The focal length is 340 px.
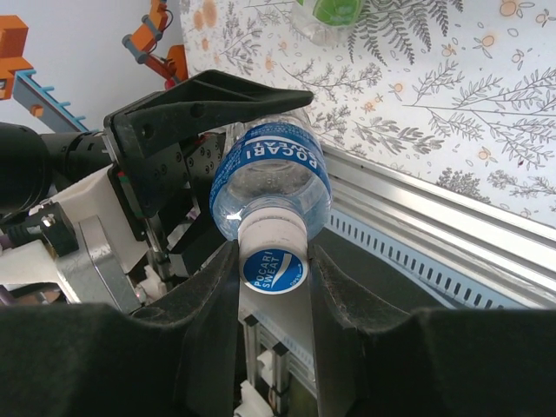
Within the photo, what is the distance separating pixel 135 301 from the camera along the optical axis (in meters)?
0.168

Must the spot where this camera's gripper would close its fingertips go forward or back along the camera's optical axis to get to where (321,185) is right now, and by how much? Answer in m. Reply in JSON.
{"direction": "forward", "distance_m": 0.022}

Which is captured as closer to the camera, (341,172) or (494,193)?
(494,193)

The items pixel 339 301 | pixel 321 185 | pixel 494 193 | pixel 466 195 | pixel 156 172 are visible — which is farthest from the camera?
pixel 466 195

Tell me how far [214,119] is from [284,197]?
2.85 inches

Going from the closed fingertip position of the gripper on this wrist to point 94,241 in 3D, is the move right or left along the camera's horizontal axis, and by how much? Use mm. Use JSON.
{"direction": "left", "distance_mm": 81}

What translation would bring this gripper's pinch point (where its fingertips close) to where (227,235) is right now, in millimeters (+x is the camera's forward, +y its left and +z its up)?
(29, 26, 4)

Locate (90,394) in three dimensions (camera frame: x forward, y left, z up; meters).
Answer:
(0.030, 0.017, -0.017)

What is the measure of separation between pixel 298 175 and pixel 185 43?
58.8 centimetres

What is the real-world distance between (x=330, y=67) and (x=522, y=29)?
196mm

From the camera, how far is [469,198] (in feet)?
1.109

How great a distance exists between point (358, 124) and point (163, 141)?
282 mm

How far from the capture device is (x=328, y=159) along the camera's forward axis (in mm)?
467

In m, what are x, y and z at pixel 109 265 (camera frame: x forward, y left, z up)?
(0.153, 0.076, -0.026)

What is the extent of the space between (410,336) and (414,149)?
14.25 inches

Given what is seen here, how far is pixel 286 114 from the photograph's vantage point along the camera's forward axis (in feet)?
0.704

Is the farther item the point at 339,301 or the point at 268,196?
the point at 268,196

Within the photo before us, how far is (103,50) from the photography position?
2.009 feet

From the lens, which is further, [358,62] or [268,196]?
[358,62]

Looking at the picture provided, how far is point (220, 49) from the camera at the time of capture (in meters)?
0.561

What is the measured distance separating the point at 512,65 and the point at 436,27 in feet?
0.240

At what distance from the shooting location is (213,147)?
10.38 inches

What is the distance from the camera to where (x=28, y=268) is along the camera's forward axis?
0.466 feet

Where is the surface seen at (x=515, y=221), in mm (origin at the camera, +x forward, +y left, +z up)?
(313, -218, -14)

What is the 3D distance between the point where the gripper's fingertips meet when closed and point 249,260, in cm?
3.1

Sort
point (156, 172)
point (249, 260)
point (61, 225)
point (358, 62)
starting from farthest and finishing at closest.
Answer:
point (358, 62) → point (156, 172) → point (61, 225) → point (249, 260)

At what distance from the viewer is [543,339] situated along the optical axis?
0.033 meters
